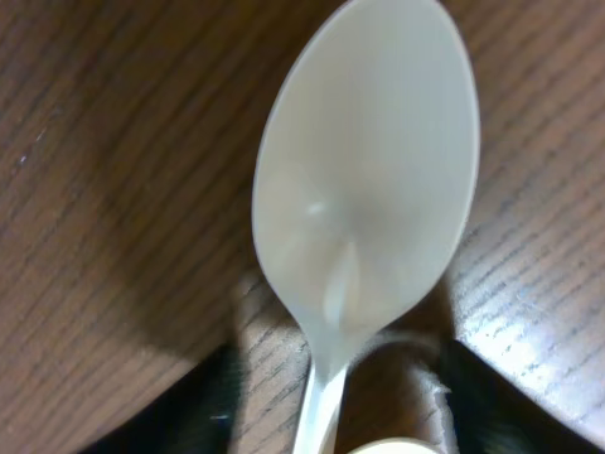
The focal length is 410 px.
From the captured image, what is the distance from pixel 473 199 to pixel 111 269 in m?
0.077

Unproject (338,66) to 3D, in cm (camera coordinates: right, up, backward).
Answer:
(0.6, 2.8, -7.1)

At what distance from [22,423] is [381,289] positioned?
9.9cm

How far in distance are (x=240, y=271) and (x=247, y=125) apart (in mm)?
31

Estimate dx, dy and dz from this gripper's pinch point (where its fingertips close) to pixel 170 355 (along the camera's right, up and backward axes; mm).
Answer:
(-38, 4, -4)

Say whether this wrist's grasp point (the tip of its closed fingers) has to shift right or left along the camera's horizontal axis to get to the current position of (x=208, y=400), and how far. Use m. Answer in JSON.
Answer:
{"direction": "left", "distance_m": 0.024}

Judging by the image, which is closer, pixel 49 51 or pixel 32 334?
pixel 49 51

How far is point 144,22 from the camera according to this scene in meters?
0.073

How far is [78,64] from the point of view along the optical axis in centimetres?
7.7

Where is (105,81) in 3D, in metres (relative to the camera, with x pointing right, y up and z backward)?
(-0.036, 0.027, -0.078)

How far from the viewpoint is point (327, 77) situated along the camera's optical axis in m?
0.072

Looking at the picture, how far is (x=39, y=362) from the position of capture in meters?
0.102

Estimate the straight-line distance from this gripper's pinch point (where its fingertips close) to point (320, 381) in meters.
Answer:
0.004

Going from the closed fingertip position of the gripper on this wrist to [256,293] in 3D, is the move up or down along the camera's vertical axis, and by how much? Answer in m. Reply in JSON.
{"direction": "up", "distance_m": 0.020}

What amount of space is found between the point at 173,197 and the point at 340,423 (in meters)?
0.068

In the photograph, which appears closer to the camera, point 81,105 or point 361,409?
point 81,105

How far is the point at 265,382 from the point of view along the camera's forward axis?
9.9 cm

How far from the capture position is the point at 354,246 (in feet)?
0.266

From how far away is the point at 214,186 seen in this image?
0.083 meters

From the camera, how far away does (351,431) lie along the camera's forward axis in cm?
10.2

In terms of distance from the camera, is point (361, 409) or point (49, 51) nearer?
point (49, 51)

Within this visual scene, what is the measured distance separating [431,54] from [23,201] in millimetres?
85

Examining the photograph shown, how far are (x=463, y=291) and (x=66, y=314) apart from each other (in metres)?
0.089

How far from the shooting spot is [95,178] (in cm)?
8.5

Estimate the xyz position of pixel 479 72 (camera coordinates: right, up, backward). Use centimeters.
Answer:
(3.2, 2.8, -7.1)
